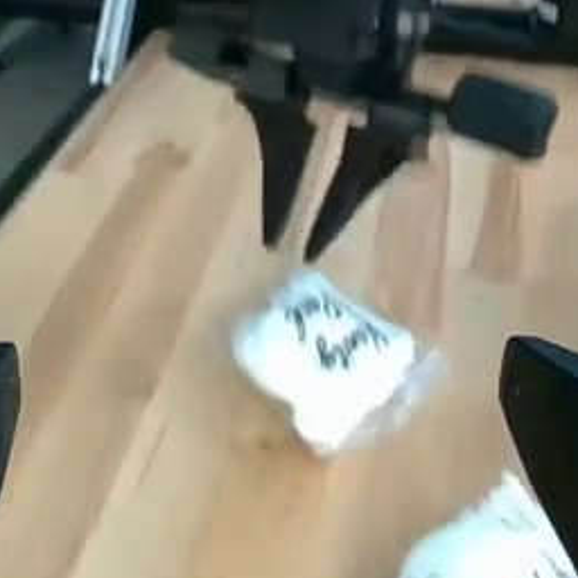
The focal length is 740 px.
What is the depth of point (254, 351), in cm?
34.8
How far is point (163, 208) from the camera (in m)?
0.480
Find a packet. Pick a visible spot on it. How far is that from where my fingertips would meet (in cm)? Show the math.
Where the fingertips would meet: at (280, 381), depth: about 10.9 cm
Packet: at (335, 362), depth: about 34.3 cm
Forward = object depth - fingertip depth = 34.3 - 10.9 = 23.4 cm
Right of the fingertips: about 4.8 cm
Down from the fingertips: about 3.1 cm
Total distance = sqrt(forward^2 + right^2 + down^2) = sqrt(23.4^2 + 4.8^2 + 3.1^2) = 24.1 cm
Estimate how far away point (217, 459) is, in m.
0.336
